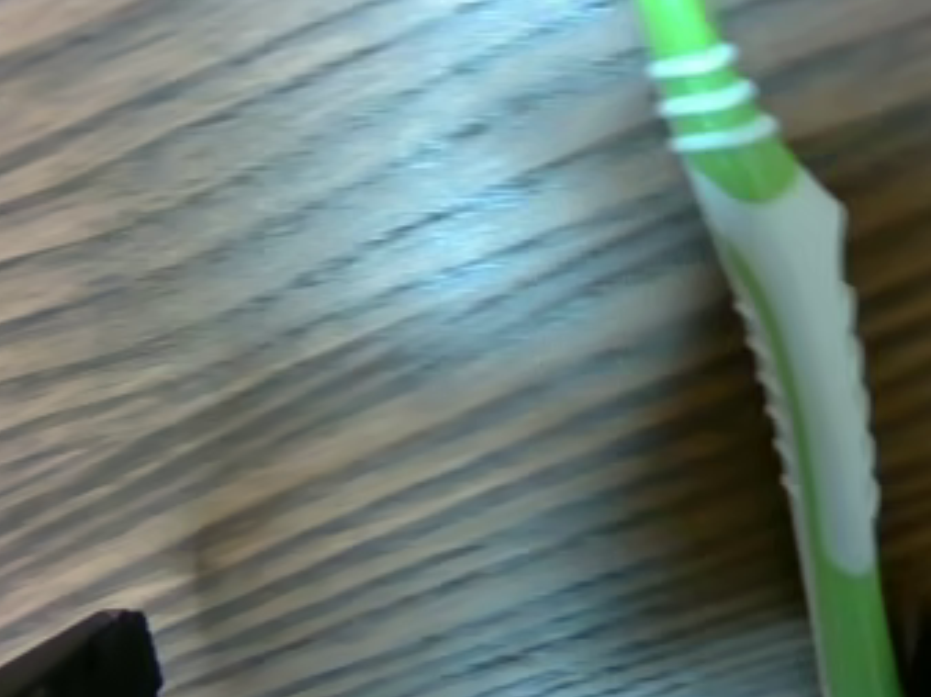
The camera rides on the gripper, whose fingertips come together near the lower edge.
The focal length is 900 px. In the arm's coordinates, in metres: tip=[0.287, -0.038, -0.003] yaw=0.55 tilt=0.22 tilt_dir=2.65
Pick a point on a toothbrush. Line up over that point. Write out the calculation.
Toothbrush: at (778, 219)
Where the gripper would land: (528, 619)
Error right in the picture ≈ 0.024 m
Error up in the picture ≈ 0.047 m
Picture right, in the arm's axes = (cos(yaw), sin(yaw)) = (cos(0.55), sin(0.55)) = (0.853, 0.523)
Picture up, in the arm's axes = (-sin(yaw), cos(yaw)) = (-0.523, 0.853)
Move = error right · picture right + error up · picture up = 0.024 · (0.853, 0.523) + 0.047 · (-0.523, 0.853) = (-0.004, 0.053) m
New position = tip + move = (0.287, -0.038) + (-0.004, 0.053) = (0.283, 0.015) m
Length of the move = √((-0.004)² + 0.053²) = 0.053 m
Already lined up (within 0.02 m)? 0.053 ≥ 0.02, so no
